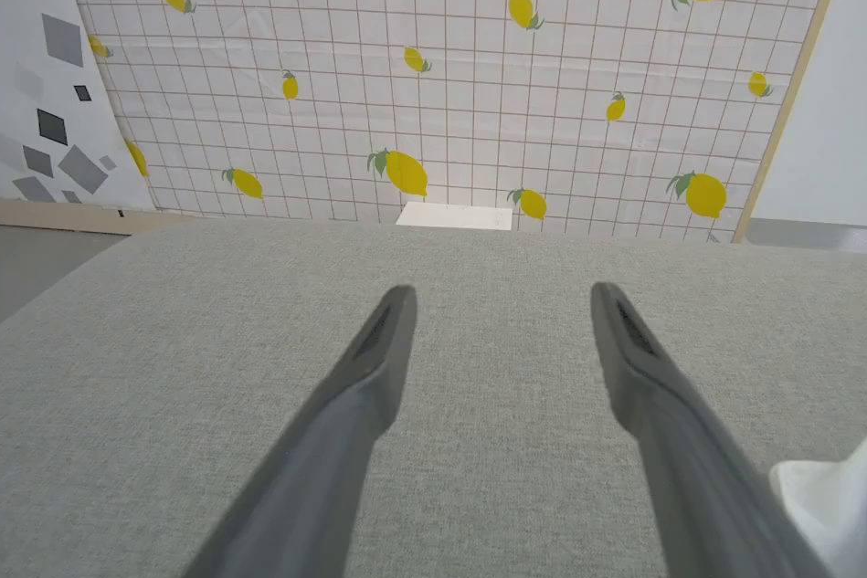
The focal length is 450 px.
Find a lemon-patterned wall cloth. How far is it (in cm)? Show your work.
Location: (550, 85)
Edges: (111, 97), (784, 97)
Span in the image = 784 - 111 = 673 px
Actual span ≈ 124.6 cm
Depth = focal length · actual span / span in the image = 450 · 124.6 / 673 = 83.3 cm
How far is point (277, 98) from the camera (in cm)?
82.1
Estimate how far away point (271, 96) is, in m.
0.820
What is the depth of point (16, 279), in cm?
88.7
